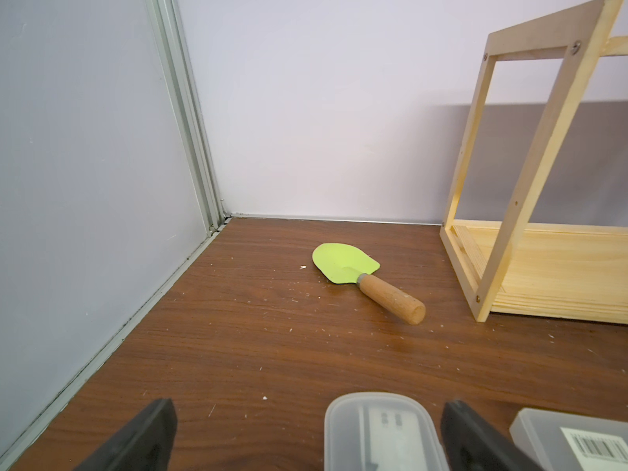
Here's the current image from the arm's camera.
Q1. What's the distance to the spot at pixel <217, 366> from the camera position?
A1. about 23.7 cm

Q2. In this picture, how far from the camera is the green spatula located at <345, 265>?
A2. about 35.1 cm

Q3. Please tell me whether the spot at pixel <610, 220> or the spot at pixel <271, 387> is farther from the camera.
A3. the spot at pixel <610, 220>

